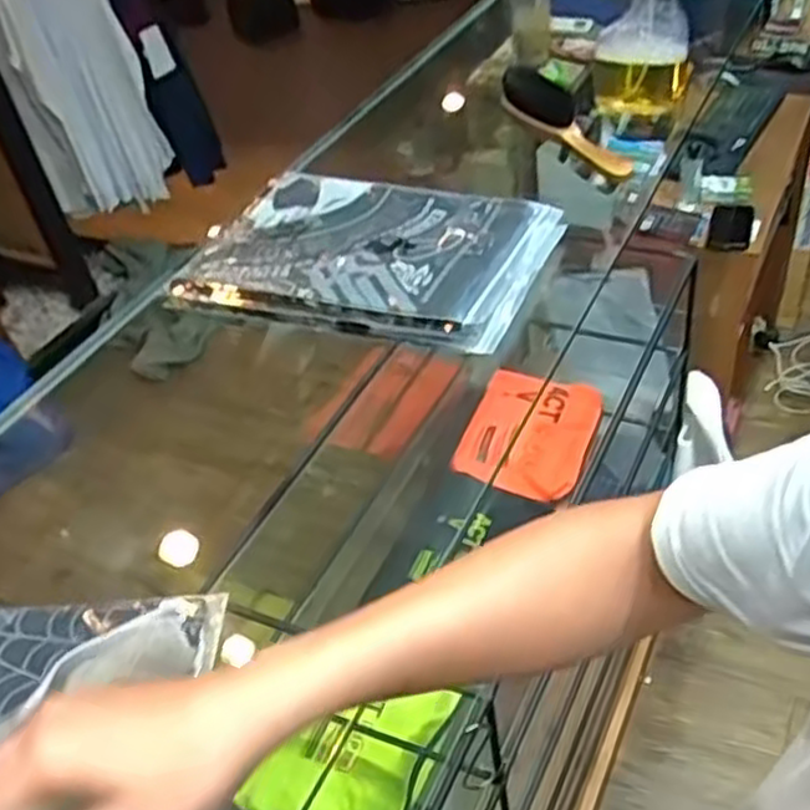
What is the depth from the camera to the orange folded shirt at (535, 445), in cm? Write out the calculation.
Edges: (551, 381), (509, 495)
True size across the line of sight ≈ 21.0 cm
Size in pixels = sqrt((551 - 509)^2 + (495 - 381)^2) = 121 px
Focal length ≈ 870 px
Distance from the camera = focal length * true size / size in pixels = 870 * 21.0 / 121 = 151.0 cm
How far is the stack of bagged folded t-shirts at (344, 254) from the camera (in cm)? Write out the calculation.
Edges: (171, 297), (565, 224)
True size across the line of sight ≈ 36.5 cm
Size in pixels = sqrt((565 - 171)^2 + (297 - 224)^2) = 401 px
Distance from the camera = focal length * true size / size in pixels = 870 * 36.5 / 401 = 79.2 cm
